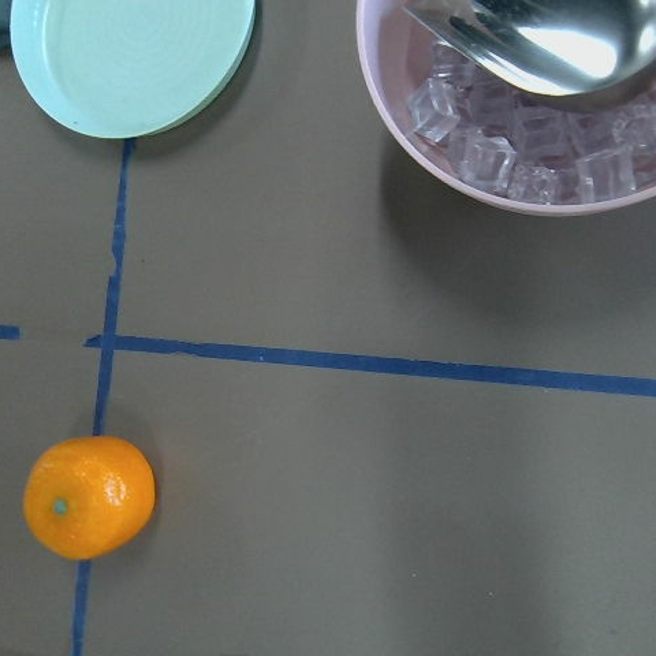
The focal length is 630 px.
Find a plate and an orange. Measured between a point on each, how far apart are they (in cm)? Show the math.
Plate: at (118, 69), depth: about 44.6 cm
Orange: at (90, 488), depth: about 37.3 cm
Gap in the image plane: about 27.8 cm
Depth gap = 44.6 - 37.3 = 7.3 cm
Straight-line distance = sqrt(gap in the image plane^2 + depth gap^2) = sqrt(27.8^2 + 7.3^2) = 28.7 cm
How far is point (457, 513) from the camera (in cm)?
38.0
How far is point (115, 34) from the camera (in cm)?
44.9
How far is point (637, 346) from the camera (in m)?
0.364
